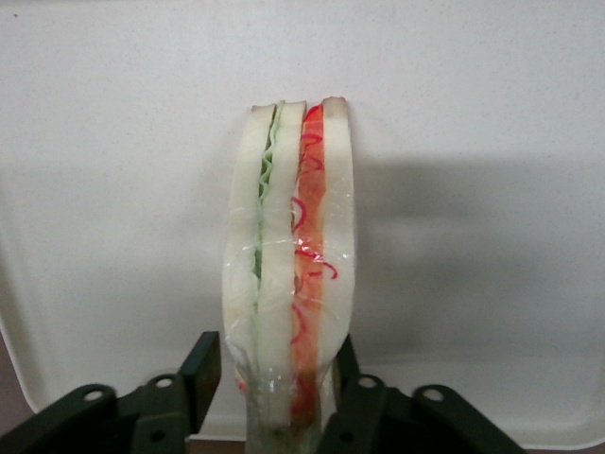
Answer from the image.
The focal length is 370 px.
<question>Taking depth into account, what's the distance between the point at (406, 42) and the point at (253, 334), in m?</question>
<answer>0.144 meters.</answer>
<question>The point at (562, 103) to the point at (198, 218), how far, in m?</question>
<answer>0.190 meters.</answer>
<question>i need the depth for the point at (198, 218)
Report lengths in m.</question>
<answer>0.203 meters.</answer>
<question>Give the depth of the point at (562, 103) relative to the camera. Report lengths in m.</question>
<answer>0.171 meters.</answer>
